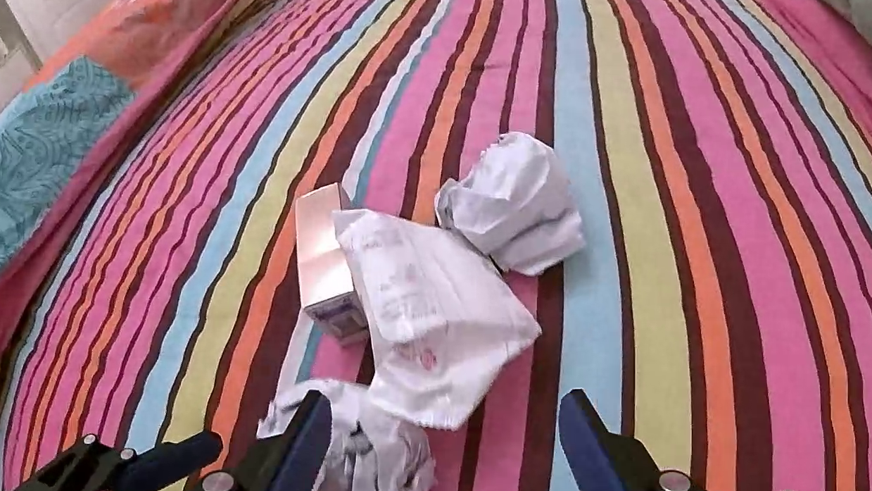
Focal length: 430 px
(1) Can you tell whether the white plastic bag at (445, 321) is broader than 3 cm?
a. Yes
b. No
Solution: a. Yes
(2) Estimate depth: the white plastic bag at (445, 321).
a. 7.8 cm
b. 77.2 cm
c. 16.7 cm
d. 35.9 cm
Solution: c. 16.7 cm
